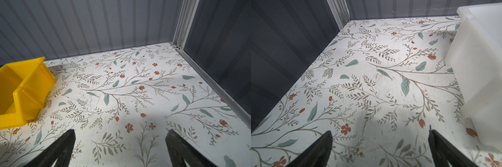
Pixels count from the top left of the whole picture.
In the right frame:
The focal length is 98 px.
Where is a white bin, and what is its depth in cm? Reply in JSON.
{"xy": [482, 68], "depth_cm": 10.4}
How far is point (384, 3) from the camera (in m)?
0.349
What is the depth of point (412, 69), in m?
0.189
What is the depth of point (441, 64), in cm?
18.4
